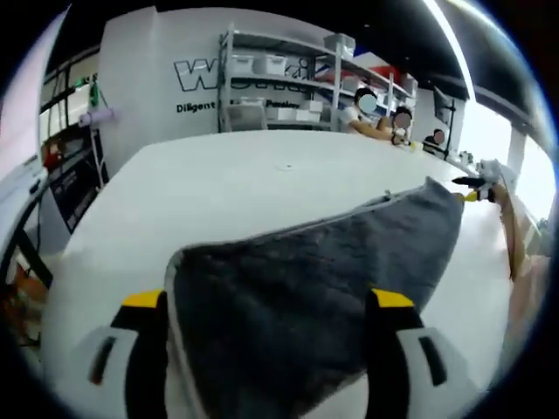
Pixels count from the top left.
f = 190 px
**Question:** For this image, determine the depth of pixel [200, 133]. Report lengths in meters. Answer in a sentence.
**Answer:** From where the picture was taken, pixel [200, 133] is about 2.204 meters away.

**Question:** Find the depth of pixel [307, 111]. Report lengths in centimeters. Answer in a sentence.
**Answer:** Pixel [307, 111] sits 216.6 centimeters from the camera.

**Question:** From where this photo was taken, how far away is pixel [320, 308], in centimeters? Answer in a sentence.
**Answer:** The distance between the lens and pixel [320, 308] is 13.2 centimeters.

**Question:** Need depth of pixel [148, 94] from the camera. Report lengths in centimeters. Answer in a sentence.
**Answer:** Seen from the camera, pixel [148, 94] lies at a depth of 153.5 centimeters.

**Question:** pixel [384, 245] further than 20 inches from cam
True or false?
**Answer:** False.

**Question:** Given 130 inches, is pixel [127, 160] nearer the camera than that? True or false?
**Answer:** True.

